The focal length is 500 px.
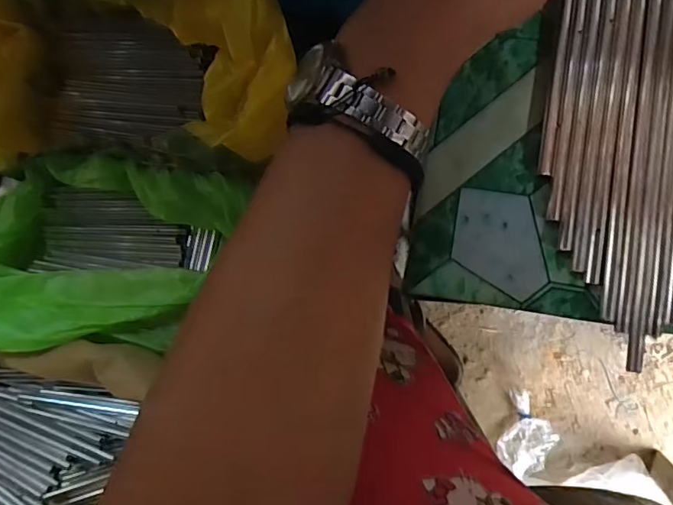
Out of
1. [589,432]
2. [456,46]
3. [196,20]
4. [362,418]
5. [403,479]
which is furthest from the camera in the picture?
[589,432]

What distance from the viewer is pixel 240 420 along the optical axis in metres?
0.186

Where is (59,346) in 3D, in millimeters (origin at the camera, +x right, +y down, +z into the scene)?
(-197, 66, 368)

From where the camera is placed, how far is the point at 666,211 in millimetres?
218

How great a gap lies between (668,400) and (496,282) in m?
0.713

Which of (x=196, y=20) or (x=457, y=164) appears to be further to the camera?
(x=196, y=20)

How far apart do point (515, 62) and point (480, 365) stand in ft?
2.149

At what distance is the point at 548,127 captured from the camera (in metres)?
0.229

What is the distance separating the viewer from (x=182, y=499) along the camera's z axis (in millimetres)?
175

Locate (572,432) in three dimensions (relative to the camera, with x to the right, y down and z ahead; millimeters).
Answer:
(369, 280, 787)

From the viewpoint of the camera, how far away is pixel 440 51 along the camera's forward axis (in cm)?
18.6

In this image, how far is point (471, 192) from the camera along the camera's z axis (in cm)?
23.8

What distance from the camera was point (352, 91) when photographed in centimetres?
18.2

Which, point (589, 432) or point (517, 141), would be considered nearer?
point (517, 141)

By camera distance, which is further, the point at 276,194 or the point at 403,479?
the point at 403,479

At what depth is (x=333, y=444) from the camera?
0.654ft

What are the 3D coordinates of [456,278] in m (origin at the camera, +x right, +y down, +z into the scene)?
(0.058, 0.012, 0.238)

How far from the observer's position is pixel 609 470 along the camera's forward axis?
0.758 meters

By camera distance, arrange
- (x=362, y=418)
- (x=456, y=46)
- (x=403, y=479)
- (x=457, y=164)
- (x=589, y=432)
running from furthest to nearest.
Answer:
(x=589, y=432) → (x=403, y=479) → (x=457, y=164) → (x=362, y=418) → (x=456, y=46)

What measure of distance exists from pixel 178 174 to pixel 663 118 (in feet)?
1.057

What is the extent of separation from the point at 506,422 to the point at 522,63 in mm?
692

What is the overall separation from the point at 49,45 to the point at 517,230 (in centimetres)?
44.1

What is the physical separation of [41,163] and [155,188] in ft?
0.348
